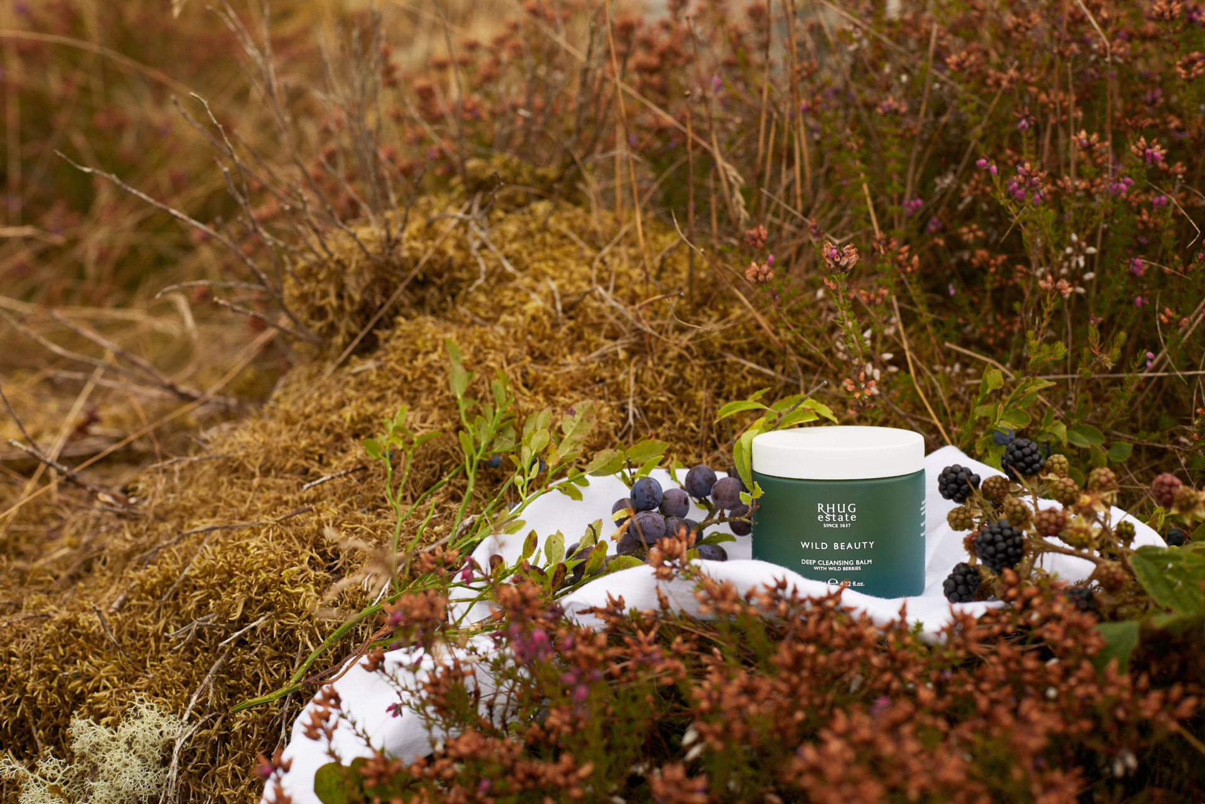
Length of the white jar lid at column 839, row 452? (in inches)

3.0 inches

Determine whether the product jar at column 843, row 506 is narrower than 2 inches. Answer yes or no.

No

From this vantage point, how far off is the product jar at column 843, row 506? (in inches)

17.4 inches

